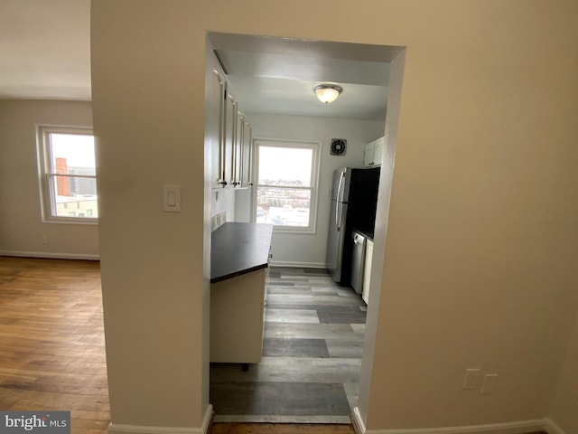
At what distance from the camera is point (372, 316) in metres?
1.37

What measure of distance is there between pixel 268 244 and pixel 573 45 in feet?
7.25

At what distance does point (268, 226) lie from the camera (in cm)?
334

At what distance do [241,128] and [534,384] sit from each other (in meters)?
3.05

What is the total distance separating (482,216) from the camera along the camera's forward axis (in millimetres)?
1254

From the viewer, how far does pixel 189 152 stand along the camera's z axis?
113cm

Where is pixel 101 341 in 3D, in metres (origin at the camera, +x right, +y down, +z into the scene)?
(-1.65, 1.09, 2.17)

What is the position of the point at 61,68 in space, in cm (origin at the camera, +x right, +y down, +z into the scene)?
(-238, -155, 257)

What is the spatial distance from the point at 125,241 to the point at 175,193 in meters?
0.34

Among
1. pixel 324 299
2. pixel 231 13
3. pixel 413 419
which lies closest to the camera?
pixel 231 13

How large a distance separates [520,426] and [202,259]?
2.13m

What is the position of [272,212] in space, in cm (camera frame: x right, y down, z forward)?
(-29, -9, 424)

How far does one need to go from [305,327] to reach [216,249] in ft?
4.06

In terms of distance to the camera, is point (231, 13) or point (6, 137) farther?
point (6, 137)

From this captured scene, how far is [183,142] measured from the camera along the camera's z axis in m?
1.12

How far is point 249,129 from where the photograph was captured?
3.39 meters

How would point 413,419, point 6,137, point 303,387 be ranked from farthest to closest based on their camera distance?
point 6,137, point 303,387, point 413,419

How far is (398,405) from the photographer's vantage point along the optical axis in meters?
1.39

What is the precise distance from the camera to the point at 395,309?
129 cm

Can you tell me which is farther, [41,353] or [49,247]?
[49,247]

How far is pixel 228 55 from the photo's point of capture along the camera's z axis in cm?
157

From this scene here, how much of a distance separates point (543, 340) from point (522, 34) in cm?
161

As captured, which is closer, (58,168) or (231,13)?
(231,13)
